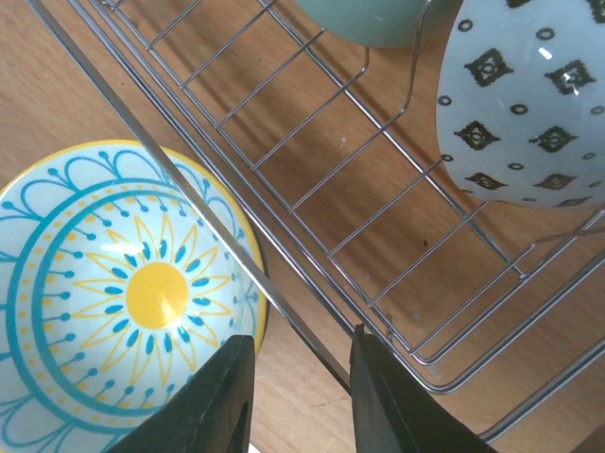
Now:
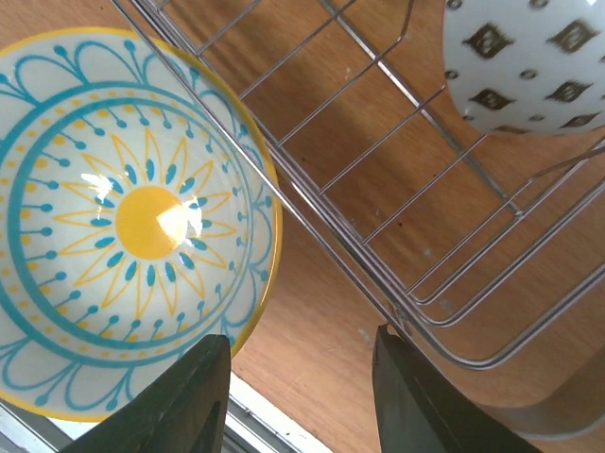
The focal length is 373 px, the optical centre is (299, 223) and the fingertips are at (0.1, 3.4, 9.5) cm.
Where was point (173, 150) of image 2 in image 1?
[185, 233]
